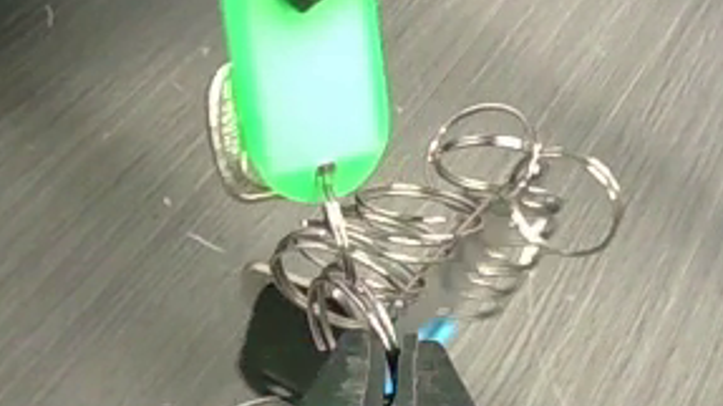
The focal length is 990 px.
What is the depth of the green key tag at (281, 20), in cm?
13.6
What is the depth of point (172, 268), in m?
0.41
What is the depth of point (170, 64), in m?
0.46
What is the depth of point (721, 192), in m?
0.51
